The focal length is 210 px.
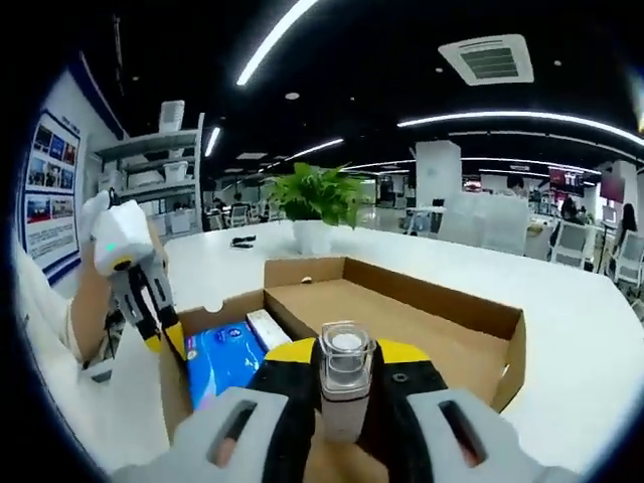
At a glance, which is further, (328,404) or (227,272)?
(227,272)

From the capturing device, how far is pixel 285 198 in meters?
0.695

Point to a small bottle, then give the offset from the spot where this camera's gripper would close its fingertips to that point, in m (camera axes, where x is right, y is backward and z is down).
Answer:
(345, 387), offset (-0.007, 0.029, 0.024)

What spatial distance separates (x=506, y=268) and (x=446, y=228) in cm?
46.8

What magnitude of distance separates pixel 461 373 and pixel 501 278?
19.59 inches

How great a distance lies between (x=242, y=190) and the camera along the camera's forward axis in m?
5.058

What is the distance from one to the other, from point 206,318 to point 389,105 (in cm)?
374.4

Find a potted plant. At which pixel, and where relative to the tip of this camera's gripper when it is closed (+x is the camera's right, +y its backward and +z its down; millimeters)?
(320,201), offset (-70, -574, -201)

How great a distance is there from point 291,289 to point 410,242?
74.7 centimetres

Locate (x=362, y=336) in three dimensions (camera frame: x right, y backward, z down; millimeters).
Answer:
(14, -108, 50)

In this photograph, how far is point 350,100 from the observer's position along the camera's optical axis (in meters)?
2.826

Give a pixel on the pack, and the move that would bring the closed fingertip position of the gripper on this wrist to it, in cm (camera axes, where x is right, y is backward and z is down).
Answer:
(223, 354), offset (-13.4, -5.4, 6.3)

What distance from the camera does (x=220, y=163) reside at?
15.077 ft

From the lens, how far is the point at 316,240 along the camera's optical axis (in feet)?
2.516

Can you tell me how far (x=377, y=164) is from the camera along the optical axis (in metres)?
4.819

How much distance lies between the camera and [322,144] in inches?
185.24

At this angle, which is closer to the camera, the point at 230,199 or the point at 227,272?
the point at 227,272

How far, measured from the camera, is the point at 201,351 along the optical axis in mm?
180

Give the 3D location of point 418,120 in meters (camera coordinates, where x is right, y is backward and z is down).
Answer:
(1.513, -3.300, -2.359)

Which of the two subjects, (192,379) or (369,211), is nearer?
(192,379)
